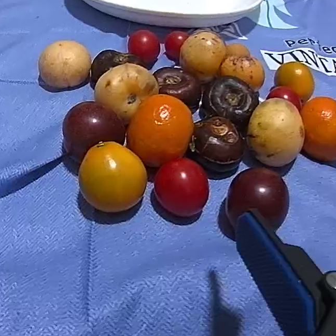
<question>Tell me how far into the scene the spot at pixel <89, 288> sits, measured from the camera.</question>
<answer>roughly 0.153 metres</answer>
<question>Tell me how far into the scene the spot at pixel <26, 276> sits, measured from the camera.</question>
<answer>roughly 0.150 metres</answer>
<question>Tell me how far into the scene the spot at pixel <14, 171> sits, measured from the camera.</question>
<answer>roughly 0.179 metres</answer>
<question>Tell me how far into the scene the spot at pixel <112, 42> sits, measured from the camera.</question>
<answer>roughly 0.297 metres</answer>
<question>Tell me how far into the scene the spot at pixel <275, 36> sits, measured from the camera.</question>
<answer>roughly 0.352 metres</answer>
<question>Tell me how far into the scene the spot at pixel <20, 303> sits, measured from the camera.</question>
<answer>roughly 0.138 metres</answer>
